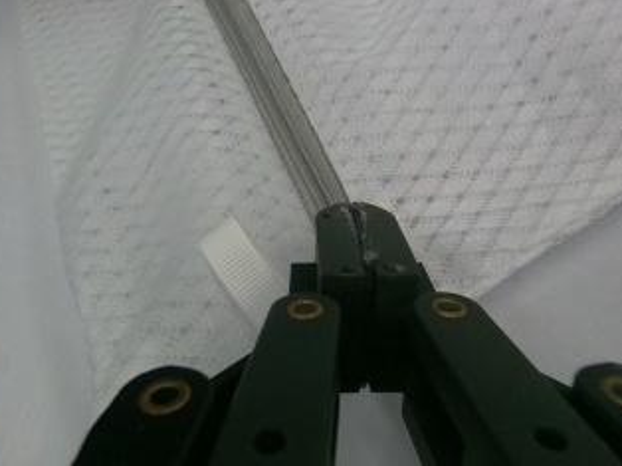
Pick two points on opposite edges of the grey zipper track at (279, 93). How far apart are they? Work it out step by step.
Physical span ≈ 1.2 cm
Edges: (258, 104), (292, 88)
Apparent span = √((292 - 258)² + (104 - 88)²) = 38 px
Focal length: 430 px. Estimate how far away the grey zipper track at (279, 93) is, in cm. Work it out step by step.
Distance = focal length × physical span / apparent span = 430 × 1.2 / 38 = 13.6 cm
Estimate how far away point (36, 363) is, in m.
0.120
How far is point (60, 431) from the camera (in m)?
0.111
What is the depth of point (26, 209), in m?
0.144
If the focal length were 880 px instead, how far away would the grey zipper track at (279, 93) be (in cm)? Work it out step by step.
Distance = focal length × physical span / apparent span = 880 × 1.2 / 38 = 27.8 cm
